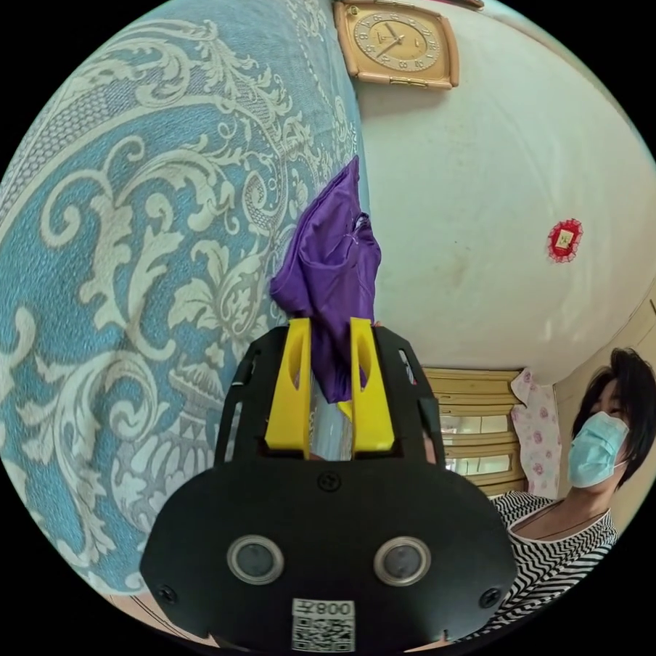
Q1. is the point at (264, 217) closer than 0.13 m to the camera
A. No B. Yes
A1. A

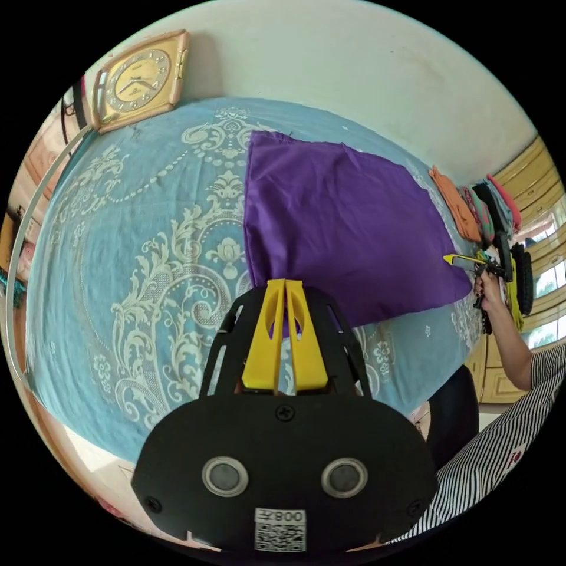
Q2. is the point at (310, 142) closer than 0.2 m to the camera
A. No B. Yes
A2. A

